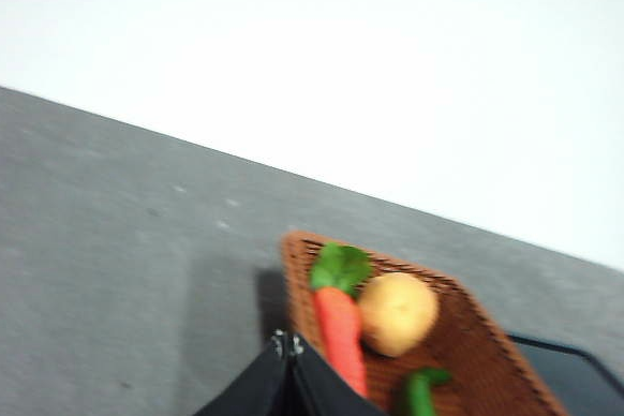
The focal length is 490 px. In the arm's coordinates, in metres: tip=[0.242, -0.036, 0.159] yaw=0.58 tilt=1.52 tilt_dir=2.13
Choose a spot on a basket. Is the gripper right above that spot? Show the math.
Basket: pixel (474, 359)
Going straight down, the gripper lands: below the picture
Gap right in the picture ≈ 0.213 m
Gap up in the picture ≈ 0.248 m
Picture right, in the arm's axes = (cos(yaw), sin(yaw)) = (cos(0.58), sin(0.58)) = (0.836, 0.548)
Picture up, in the arm's axes = (-sin(yaw), cos(yaw)) = (-0.548, 0.836)
Move = gap right × picture right + gap up × picture up = 0.213 × (0.836, 0.548) + 0.248 × (-0.548, 0.836) = (0.042, 0.324) m
Target = tip + move = (0.242, -0.036) + (0.042, 0.324) = (0.284, 0.288) m
Length of the move = √(0.042² + 0.324²) = 0.327 m
Lined up (within 0.02 m)? 0.327 ≥ 0.02, so no
